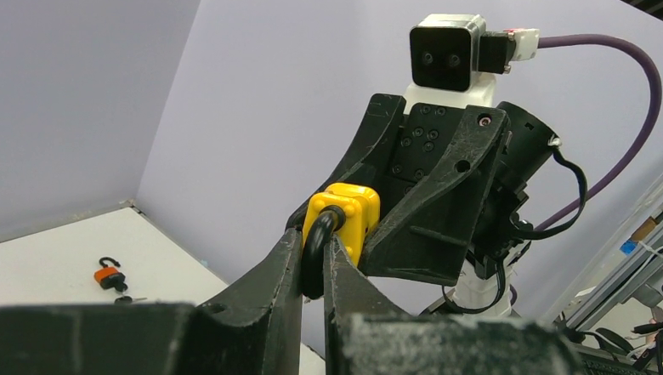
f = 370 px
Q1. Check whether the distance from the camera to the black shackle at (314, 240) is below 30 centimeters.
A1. Yes

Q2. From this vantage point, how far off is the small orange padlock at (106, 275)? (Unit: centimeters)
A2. ~74.2 centimeters

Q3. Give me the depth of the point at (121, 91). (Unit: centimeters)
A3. ~80.6 centimeters

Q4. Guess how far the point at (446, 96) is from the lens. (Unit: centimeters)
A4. ~22.3 centimeters

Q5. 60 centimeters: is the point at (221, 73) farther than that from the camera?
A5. Yes

